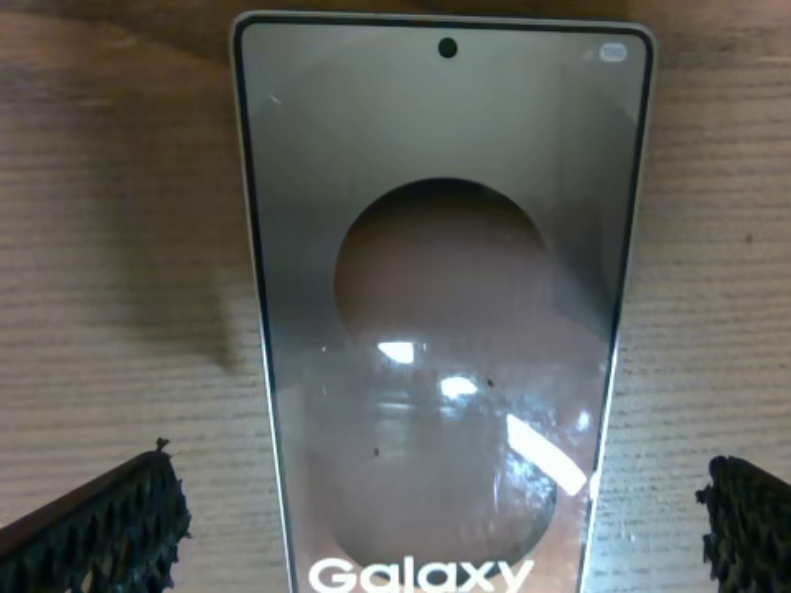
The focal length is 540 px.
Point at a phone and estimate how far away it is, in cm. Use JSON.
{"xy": [444, 130], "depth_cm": 10.1}
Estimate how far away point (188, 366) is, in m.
0.123
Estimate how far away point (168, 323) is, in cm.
11.9
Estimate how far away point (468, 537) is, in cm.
13.5
